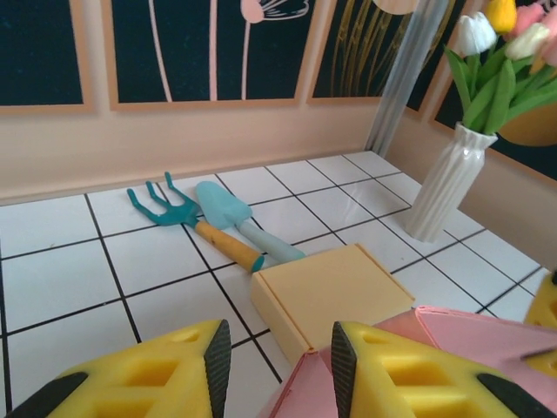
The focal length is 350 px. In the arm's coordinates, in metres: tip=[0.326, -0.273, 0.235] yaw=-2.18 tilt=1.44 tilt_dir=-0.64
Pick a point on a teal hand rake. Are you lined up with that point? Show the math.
Teal hand rake: pixel (165, 204)
Where the gripper would land, going straight down: below the picture
Offset right in the picture ≈ -0.119 m
Offset up in the picture ≈ 0.346 m
Picture right, in the arm's axes = (cos(yaw), sin(yaw)) = (cos(-2.18), sin(-2.18)) = (-0.572, -0.820)
Picture up, in the arm's axes = (-sin(yaw), cos(yaw)) = (0.820, -0.572)
Move = offset right × picture right + offset up × picture up = -0.119 × (-0.572, -0.820) + 0.346 × (0.820, -0.572) = (0.352, -0.100) m
New position = tip + move = (0.326, -0.273) + (0.352, -0.100) = (0.678, -0.373) m
Distance to move = √(0.352² + (-0.100)²) = 0.366 m
Lined up (within 0.02 m)? 0.366 ≥ 0.02, so no
